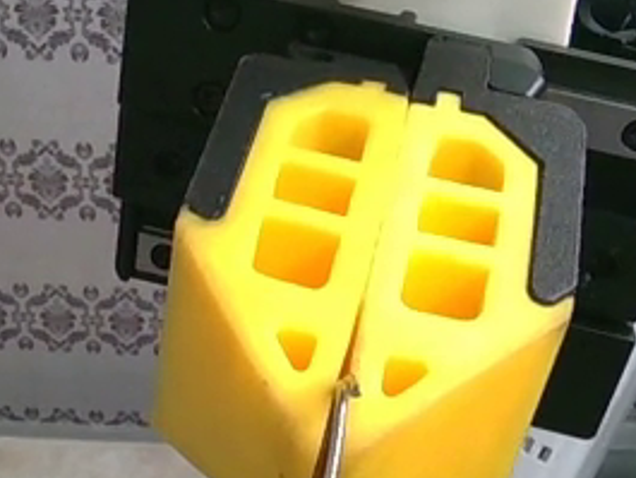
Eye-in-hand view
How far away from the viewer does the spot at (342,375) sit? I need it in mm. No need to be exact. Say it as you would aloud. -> one hundred six millimetres
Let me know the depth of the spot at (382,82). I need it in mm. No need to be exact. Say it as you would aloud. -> one hundred fifty-two millimetres
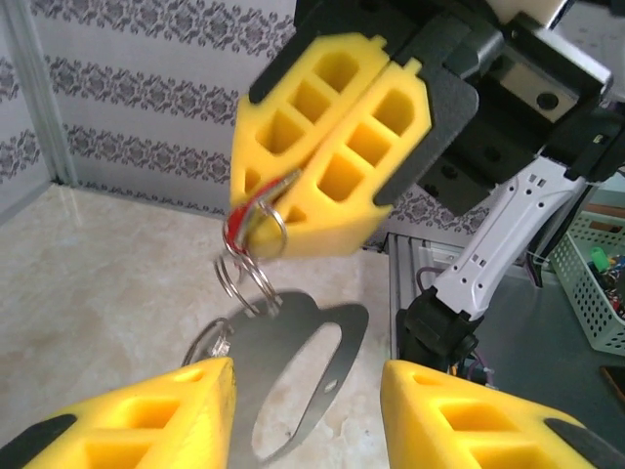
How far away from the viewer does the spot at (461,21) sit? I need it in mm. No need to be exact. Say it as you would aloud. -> one hundred five millimetres
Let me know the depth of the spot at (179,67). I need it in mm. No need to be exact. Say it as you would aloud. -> six hundred eighty-two millimetres
